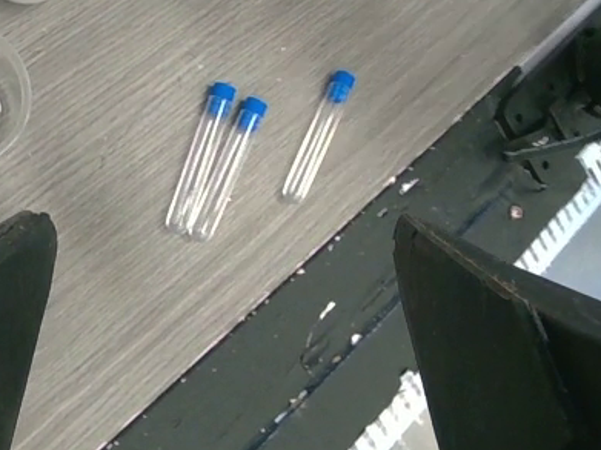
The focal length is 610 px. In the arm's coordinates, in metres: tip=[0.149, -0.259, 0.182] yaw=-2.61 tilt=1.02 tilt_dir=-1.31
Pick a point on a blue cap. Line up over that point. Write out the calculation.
Blue cap: pixel (343, 80)
Spot straight below the gripper: (95, 216)
Offset right in the image ~ 0.140 m
Offset up in the image ~ 0.079 m
Image right, in the arm's axes = (cos(yaw), sin(yaw)) = (cos(-2.61), sin(-2.61)) = (-0.862, -0.507)
Image up, in the arm's axes = (-sin(yaw), cos(yaw)) = (0.507, -0.862)
Move = offset right * image right + offset up * image up = 0.140 * (-0.862, -0.507) + 0.079 * (0.507, -0.862) = (-0.081, -0.139) m
Goal = tip + move = (0.149, -0.259) + (-0.081, -0.139) = (0.068, -0.398) m
Length of the move = sqrt((-0.081)**2 + (-0.139)**2) = 0.161 m
Lined up before the move (within 0.02 m)? 0.161 >= 0.02, so no
